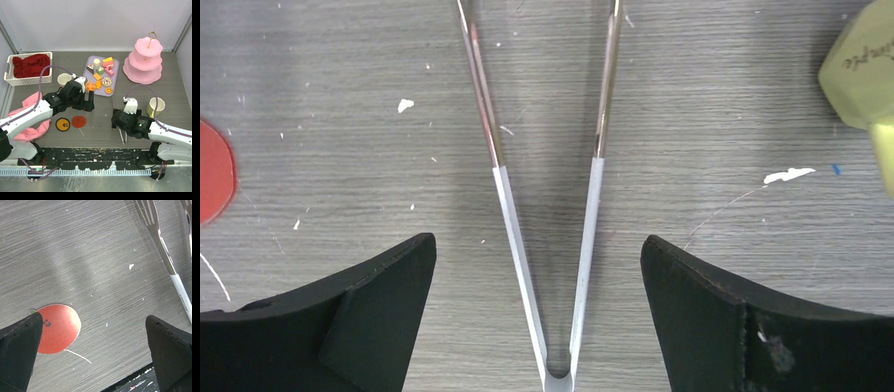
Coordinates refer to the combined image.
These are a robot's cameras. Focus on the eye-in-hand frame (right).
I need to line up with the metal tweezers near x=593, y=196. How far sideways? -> 1.3 in right
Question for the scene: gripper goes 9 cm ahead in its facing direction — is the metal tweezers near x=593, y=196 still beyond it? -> No
